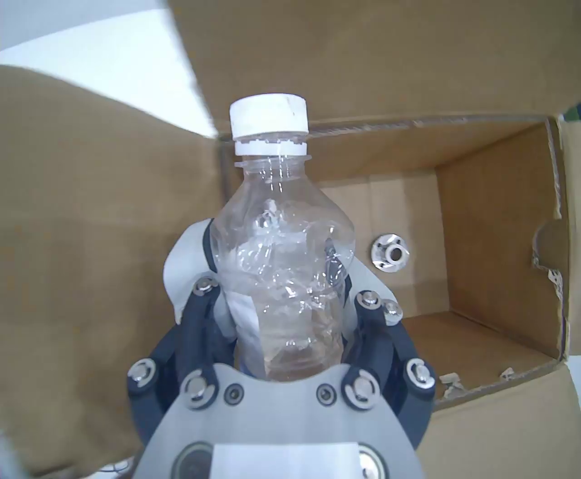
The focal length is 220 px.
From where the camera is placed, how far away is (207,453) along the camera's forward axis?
50mm

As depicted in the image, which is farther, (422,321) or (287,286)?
(422,321)

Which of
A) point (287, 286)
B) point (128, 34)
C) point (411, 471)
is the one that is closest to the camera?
point (411, 471)

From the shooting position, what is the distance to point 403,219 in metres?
0.324

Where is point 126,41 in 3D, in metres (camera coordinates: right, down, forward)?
(-0.232, -0.297, 0.292)

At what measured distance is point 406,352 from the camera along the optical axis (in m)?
0.074

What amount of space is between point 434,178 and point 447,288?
0.173 meters

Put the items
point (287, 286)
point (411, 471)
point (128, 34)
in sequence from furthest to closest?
point (128, 34)
point (287, 286)
point (411, 471)

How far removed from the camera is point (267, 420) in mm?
54

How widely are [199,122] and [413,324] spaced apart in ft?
1.374

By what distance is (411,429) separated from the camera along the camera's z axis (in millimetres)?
58

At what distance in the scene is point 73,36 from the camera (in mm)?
285

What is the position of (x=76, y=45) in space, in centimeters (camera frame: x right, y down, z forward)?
(-31.5, -30.0, 28.6)

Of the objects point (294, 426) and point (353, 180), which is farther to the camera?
point (353, 180)

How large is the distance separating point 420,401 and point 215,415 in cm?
5.9

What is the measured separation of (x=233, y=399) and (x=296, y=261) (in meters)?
0.049

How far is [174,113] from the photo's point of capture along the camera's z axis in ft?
0.990

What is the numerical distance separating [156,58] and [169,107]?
0.255 ft

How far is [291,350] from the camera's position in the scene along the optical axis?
9.0 cm

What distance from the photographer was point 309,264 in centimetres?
8.7

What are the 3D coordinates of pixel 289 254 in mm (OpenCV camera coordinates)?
(3, 5, 86)

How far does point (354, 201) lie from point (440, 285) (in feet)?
0.626

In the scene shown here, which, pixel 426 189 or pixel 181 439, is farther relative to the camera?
pixel 426 189
